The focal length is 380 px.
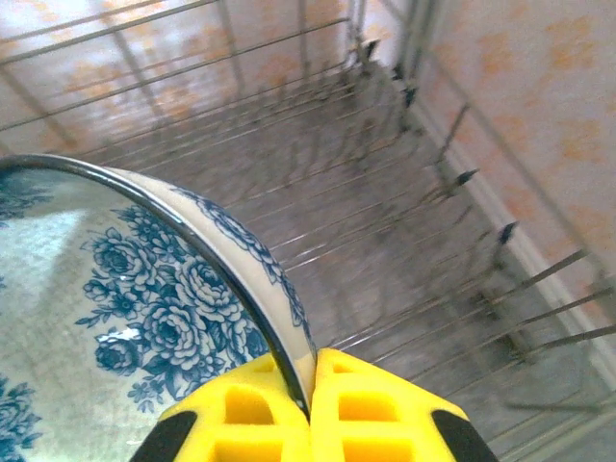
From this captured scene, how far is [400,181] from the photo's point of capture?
472mm

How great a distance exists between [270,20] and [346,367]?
0.466 m

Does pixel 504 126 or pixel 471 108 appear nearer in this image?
pixel 504 126

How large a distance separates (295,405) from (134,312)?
3.62 inches

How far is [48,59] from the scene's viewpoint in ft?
1.268

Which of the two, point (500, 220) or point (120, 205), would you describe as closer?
point (120, 205)

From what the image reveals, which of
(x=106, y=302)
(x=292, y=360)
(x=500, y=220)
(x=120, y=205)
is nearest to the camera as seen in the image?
(x=292, y=360)

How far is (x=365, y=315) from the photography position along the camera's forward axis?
0.399 m

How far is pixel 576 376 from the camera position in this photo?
1.210ft

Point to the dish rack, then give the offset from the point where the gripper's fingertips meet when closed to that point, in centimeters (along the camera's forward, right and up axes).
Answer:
(366, 221), offset (35.4, 6.4, 4.2)

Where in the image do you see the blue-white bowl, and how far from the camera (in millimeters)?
[125, 308], 134 millimeters

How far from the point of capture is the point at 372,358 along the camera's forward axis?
0.380 m

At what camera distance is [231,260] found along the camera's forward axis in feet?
0.229

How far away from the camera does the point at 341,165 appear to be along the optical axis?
48.3 cm

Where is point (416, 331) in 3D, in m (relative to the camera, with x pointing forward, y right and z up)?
(0.390, 0.109, -0.108)

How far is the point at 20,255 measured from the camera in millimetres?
114

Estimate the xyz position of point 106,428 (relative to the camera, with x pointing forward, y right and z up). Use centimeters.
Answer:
(12.9, -7.1, -7.0)

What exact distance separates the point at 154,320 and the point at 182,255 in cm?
3.1

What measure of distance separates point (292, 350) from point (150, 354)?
89 millimetres
